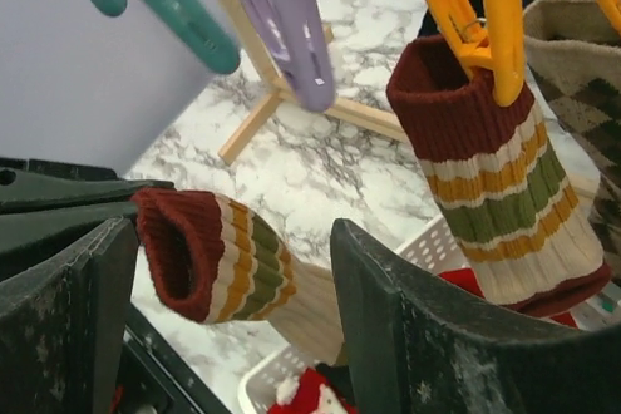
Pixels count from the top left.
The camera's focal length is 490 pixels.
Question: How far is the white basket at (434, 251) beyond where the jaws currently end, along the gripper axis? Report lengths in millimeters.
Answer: About 166 mm.

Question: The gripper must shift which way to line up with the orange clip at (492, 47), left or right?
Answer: Right, judging by the image.

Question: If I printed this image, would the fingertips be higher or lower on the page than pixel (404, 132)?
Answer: The fingertips are lower in the image.

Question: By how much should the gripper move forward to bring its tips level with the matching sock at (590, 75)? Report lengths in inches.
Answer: The matching sock at (590, 75): 3.2 in.

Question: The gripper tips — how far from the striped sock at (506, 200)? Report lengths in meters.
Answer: The gap is 0.137 m.

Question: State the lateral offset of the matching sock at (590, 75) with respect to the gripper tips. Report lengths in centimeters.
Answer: About 15.2 cm to the right, I think.

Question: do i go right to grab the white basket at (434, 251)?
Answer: yes

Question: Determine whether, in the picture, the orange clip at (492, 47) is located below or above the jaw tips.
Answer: The orange clip at (492, 47) appears above the jaw tips in the picture.

